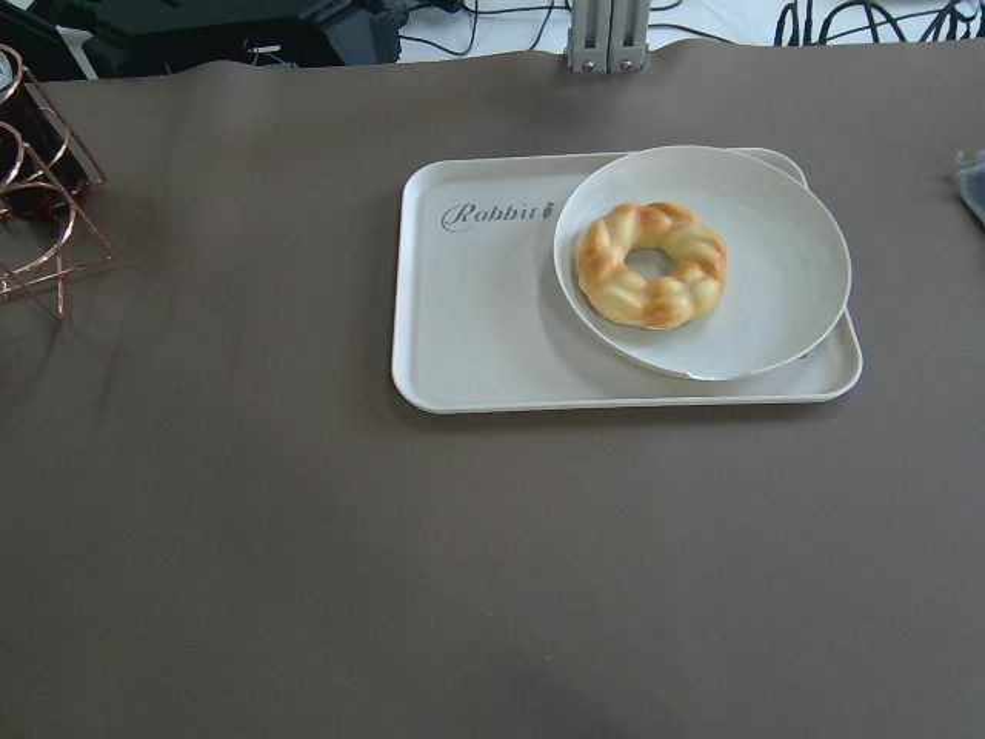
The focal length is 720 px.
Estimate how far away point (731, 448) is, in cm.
44.8
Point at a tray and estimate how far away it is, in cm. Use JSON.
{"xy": [490, 337], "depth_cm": 49.7}
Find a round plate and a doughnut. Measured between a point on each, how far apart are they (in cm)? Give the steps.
Round plate: at (788, 270), depth ≈ 50.3 cm
Doughnut: at (682, 296), depth ≈ 47.0 cm
Offset across the image ≈ 8.6 cm
Depth offset = 50.3 − 47.0 = 3.3 cm
Distance = √(offset across the image² + depth offset²) = √(8.6² + 3.3²) = 9.2 cm
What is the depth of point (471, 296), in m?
0.515
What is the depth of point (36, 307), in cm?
53.5
